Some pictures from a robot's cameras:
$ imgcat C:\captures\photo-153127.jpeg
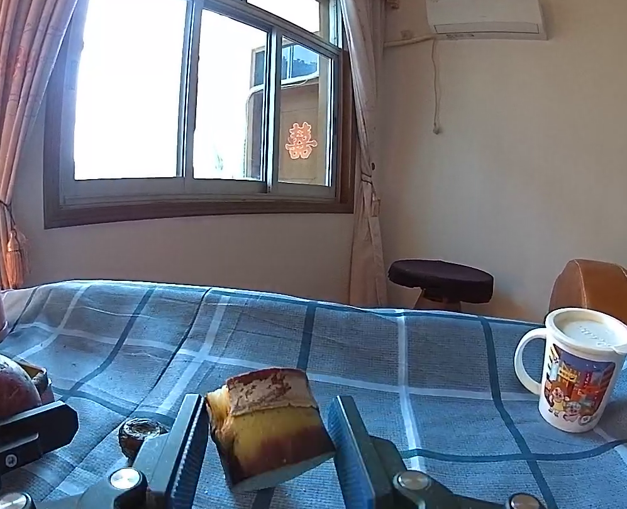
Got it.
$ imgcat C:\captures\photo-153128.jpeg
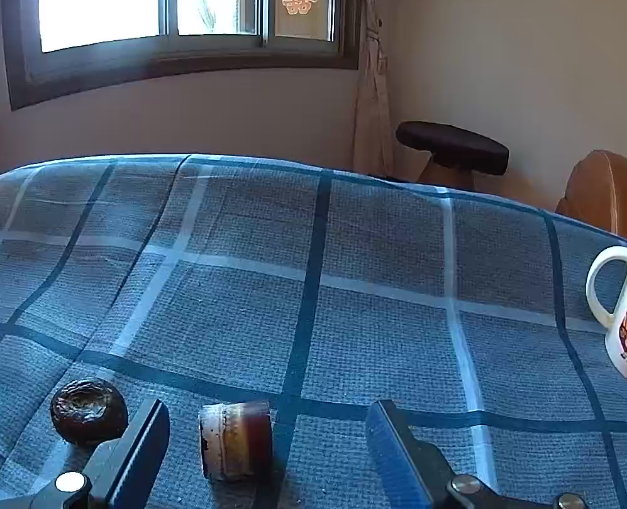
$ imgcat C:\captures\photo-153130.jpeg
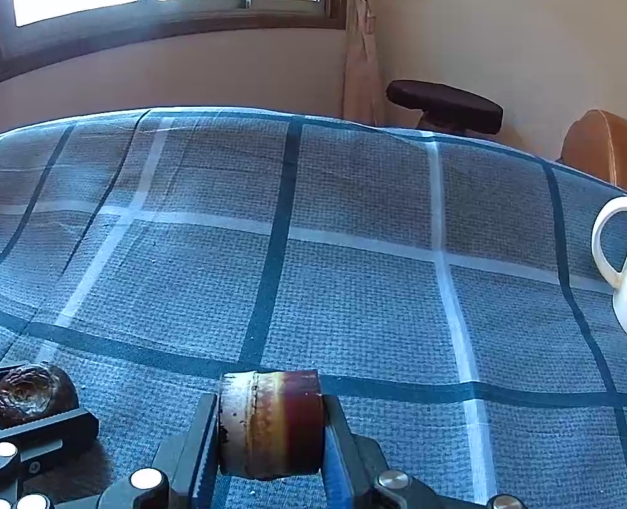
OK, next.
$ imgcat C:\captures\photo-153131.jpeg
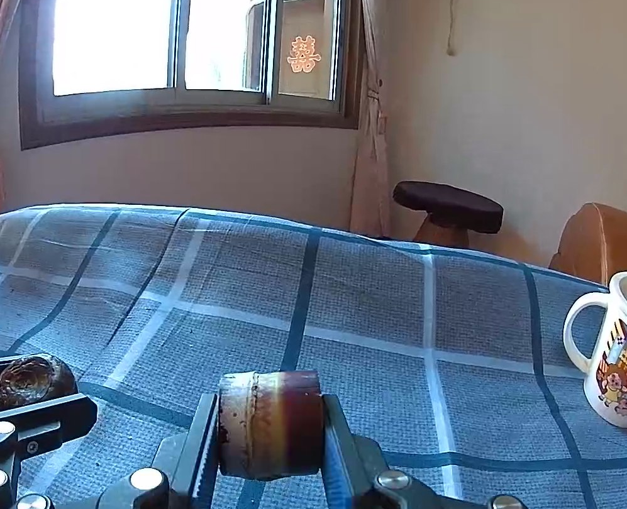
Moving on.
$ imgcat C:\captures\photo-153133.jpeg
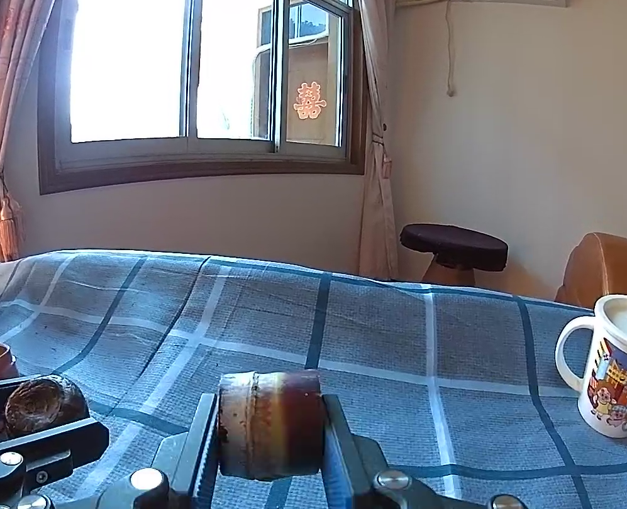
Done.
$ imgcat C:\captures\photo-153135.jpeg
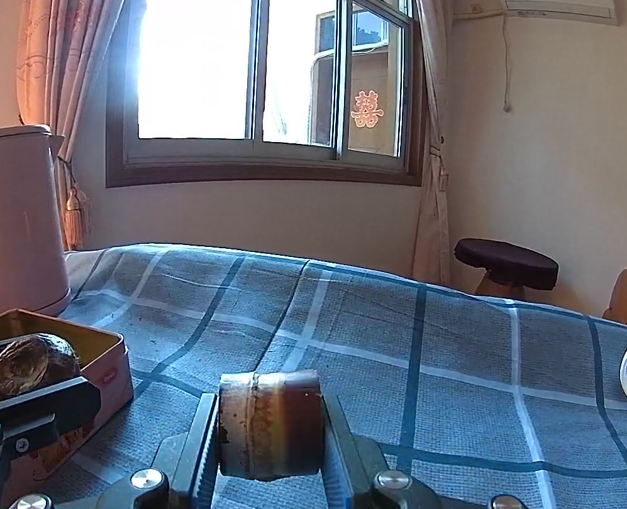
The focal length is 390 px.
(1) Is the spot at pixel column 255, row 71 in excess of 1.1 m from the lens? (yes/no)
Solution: yes
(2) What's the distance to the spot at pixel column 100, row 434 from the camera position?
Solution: 0.21 m
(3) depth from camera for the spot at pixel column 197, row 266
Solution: 0.44 m
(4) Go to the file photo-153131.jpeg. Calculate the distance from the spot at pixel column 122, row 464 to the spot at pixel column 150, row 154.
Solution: 1.28 m
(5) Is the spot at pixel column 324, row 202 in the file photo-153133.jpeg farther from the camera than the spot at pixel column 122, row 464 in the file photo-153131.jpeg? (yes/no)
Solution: yes
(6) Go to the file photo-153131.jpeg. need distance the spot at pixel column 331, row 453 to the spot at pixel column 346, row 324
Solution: 0.21 m
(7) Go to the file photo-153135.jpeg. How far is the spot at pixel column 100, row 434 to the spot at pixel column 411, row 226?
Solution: 2.31 m
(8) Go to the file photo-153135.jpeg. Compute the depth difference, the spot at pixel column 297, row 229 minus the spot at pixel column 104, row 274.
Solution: 1.24 m
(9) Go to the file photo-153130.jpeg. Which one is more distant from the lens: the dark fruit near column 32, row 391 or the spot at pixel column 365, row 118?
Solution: the spot at pixel column 365, row 118
